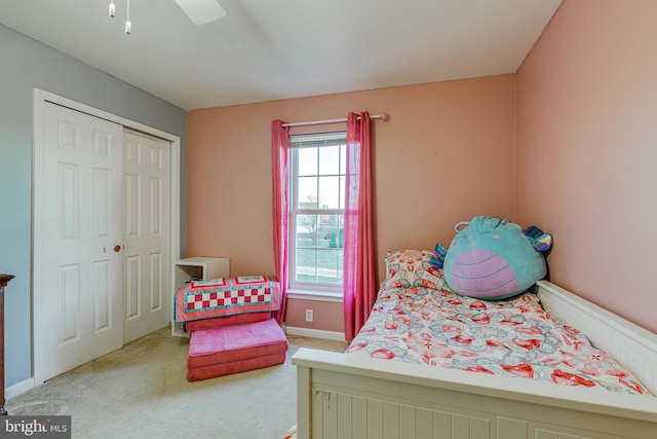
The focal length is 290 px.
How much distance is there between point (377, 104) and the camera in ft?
8.77

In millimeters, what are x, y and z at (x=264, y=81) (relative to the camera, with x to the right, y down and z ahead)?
(-568, -1217, 2561)

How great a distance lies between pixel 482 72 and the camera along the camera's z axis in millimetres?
2367

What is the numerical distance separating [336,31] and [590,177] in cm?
163

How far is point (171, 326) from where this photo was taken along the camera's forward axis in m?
2.99

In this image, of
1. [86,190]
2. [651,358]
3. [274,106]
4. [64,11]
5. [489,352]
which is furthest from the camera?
[274,106]

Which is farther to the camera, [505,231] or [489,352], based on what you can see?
[505,231]

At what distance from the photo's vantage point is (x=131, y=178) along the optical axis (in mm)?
2709

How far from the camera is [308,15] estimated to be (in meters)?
1.72

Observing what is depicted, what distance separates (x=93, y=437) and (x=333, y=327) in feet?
5.96

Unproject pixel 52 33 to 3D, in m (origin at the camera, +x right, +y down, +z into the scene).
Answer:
(-1.81, -1.22, 1.90)

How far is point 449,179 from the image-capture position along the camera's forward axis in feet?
8.23

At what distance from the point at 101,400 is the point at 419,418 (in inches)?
82.4

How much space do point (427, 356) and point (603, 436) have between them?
510mm

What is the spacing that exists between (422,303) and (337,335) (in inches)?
50.6

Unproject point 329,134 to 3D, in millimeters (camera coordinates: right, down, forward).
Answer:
(5, -833, 2828)

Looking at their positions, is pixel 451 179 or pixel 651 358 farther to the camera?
pixel 451 179

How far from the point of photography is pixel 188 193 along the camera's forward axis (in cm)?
325

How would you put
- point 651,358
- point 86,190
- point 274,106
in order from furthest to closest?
point 274,106
point 86,190
point 651,358

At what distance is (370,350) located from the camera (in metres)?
1.13

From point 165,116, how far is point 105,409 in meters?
2.55

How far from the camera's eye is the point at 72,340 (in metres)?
2.22

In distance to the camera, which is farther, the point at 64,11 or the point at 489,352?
the point at 64,11
